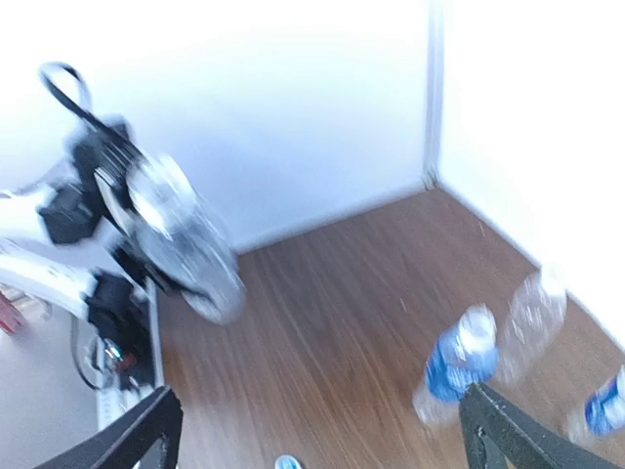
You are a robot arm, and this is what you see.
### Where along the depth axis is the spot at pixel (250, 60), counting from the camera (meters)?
about 0.527 meters

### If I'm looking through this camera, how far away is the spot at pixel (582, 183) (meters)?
about 0.430 meters

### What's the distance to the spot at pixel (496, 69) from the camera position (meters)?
about 0.519 meters

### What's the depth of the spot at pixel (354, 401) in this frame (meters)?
about 0.408 meters

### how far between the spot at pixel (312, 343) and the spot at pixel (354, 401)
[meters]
about 0.113 meters

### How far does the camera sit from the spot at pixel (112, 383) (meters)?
about 0.438 meters

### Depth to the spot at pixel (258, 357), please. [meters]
about 0.475 meters

